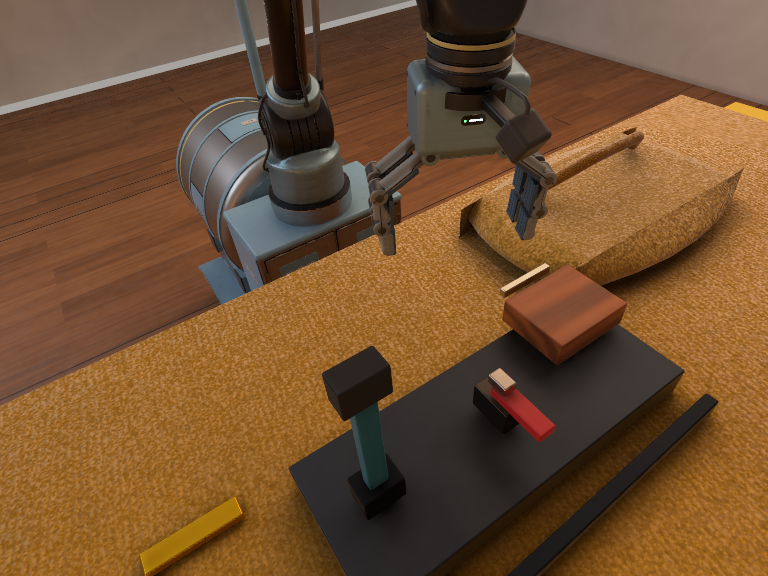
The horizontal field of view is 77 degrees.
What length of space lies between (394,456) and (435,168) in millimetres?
2143

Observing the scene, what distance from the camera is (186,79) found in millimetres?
3689

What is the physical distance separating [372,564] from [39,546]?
34.9 cm

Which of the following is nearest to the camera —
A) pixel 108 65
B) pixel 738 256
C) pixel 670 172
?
pixel 738 256

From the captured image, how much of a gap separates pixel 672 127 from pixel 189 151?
1.273m

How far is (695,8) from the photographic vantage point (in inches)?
110.06

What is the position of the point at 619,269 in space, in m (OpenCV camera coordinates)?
(0.325, -0.026, 0.670)

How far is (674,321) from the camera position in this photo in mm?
648

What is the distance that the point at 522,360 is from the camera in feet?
1.872

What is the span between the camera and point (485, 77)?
0.339 meters

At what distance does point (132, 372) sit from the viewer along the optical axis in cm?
65.1

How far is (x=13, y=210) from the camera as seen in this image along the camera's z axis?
2.473 m

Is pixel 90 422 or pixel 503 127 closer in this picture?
pixel 503 127

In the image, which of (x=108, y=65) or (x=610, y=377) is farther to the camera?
(x=108, y=65)

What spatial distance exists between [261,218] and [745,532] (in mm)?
1048

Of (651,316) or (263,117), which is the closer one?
(651,316)

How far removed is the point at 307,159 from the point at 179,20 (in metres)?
3.675

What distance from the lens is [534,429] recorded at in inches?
17.51

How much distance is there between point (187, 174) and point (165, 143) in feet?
5.547

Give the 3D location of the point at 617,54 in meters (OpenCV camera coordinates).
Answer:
(1.588, -1.588, 3.300)

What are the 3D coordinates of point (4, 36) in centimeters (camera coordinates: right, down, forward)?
(-262.6, -174.0, 335.8)

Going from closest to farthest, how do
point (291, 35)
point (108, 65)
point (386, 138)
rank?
point (291, 35) < point (386, 138) < point (108, 65)

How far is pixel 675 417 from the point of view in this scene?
0.547 metres
